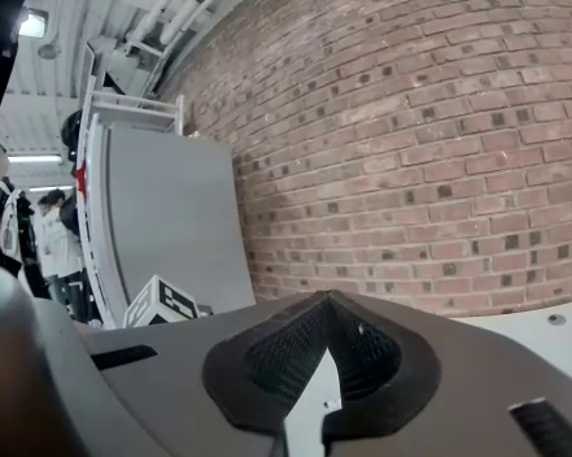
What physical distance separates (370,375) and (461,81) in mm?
689

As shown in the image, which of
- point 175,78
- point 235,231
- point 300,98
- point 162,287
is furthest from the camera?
point 175,78

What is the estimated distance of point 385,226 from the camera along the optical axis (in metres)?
0.556

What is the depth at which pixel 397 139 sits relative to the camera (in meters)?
0.475

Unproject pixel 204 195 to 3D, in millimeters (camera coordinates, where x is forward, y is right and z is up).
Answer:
(753, -321, 121)

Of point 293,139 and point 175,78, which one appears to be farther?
point 175,78

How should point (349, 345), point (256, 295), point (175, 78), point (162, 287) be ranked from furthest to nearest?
point (175, 78) → point (256, 295) → point (162, 287) → point (349, 345)

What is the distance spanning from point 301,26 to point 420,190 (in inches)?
32.99

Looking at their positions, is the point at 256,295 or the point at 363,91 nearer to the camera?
the point at 363,91

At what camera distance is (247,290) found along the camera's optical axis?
2.948 ft

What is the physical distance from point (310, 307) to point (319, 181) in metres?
0.620

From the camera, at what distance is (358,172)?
0.575 meters

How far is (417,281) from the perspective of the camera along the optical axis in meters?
0.525

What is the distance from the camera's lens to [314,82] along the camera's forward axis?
1.978 feet

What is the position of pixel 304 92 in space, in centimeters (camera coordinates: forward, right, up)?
(63.8, 5.1, 51.3)

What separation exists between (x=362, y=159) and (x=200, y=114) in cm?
110.9

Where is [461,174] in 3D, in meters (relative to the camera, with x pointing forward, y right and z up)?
(0.385, 0.469, 0.134)

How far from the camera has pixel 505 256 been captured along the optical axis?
1.123 feet

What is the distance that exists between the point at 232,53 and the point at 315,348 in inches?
52.55

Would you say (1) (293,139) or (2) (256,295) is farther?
(2) (256,295)

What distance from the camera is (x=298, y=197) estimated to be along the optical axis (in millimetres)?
741

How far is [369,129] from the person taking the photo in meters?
0.522

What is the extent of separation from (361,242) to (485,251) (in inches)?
15.16
